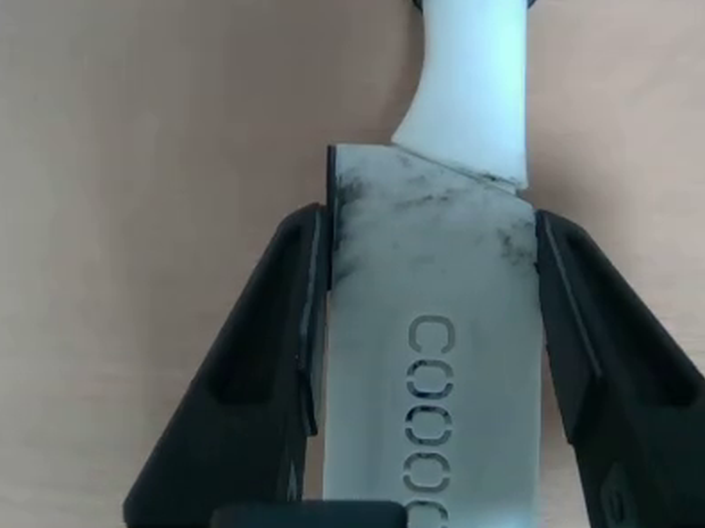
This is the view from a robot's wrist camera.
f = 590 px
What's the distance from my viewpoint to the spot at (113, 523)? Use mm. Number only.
143
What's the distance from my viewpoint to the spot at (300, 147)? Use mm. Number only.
160
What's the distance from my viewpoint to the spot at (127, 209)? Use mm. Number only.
157
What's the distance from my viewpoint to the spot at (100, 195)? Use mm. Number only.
158
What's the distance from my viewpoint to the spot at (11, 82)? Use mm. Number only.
164
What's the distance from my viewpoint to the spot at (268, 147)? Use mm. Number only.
160
